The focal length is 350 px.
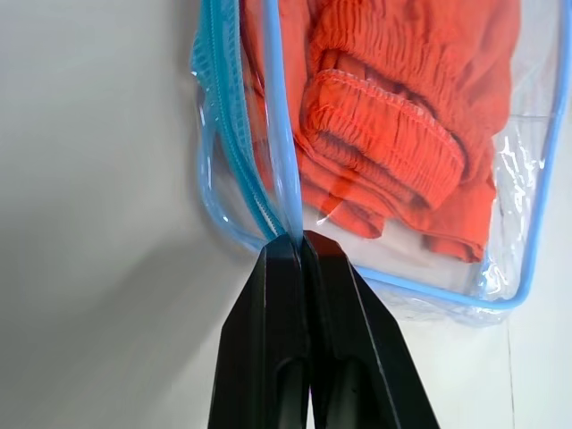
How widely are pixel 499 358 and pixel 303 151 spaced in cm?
19.0

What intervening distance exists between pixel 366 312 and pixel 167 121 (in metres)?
0.09

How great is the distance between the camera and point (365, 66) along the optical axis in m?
0.13

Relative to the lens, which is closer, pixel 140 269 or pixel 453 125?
pixel 140 269

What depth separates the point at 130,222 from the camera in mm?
111

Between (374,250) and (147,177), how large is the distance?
0.331 ft

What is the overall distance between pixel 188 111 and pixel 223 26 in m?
0.04

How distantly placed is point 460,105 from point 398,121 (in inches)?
1.84

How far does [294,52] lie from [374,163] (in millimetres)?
48

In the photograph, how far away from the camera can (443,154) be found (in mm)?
143

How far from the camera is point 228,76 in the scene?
0.311 feet

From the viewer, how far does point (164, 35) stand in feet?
0.40

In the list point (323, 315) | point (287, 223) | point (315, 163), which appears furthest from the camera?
point (315, 163)

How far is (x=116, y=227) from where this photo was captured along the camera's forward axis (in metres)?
0.11

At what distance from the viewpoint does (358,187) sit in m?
0.14

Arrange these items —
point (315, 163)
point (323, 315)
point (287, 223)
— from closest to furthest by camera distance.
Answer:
point (323, 315)
point (287, 223)
point (315, 163)

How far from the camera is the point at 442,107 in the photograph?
0.470ft

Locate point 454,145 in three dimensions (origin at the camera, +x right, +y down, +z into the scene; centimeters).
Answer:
(7.4, -2.9, 14.9)

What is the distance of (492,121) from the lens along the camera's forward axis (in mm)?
182

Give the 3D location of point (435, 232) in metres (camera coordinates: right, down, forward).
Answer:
(0.075, 0.009, 0.170)

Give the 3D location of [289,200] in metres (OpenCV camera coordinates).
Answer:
(0.002, -0.003, 0.089)

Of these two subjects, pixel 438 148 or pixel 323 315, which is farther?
pixel 438 148
